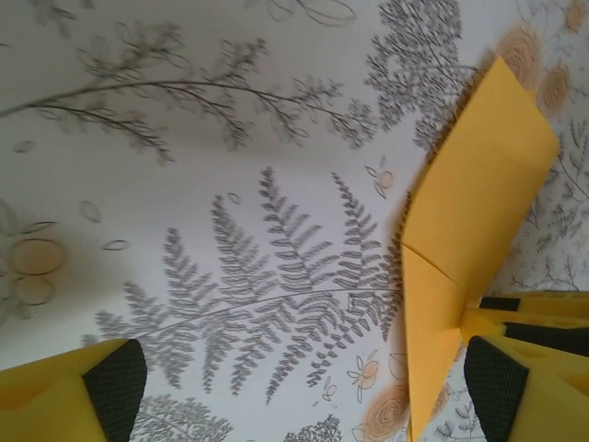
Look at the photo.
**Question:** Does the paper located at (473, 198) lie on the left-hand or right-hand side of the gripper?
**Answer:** Right for the paper located at (473, 198).

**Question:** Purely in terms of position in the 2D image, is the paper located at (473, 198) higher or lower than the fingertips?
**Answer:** In the 2D image, the paper located at (473, 198) appears higher than the fingertips.

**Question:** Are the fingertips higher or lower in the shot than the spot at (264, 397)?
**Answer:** In the shot, the fingertips appear higher than the spot at (264, 397).

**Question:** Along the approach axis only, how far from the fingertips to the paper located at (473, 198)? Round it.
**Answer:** About 0.10 m, forward only.

